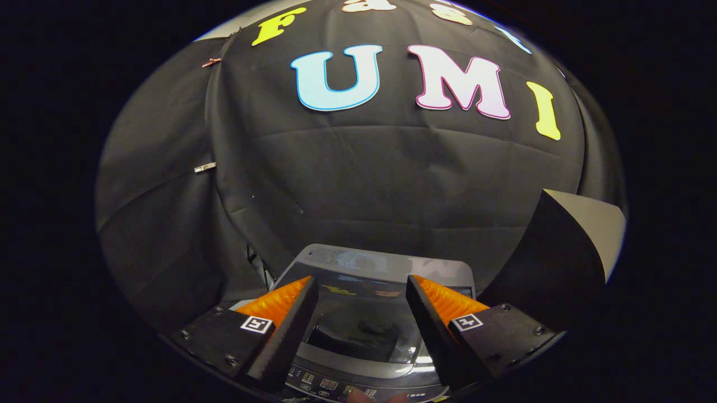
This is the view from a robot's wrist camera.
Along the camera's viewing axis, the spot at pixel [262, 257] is 0.750 m out.
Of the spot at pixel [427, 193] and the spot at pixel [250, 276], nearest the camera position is the spot at pixel [427, 193].
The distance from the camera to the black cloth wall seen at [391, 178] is 0.515 m.
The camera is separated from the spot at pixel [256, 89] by 0.424 m.
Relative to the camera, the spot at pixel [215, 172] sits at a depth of 0.564 m.
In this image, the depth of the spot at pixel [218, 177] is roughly 0.576 m.
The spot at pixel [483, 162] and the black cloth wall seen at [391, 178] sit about 0.288 m from each other.
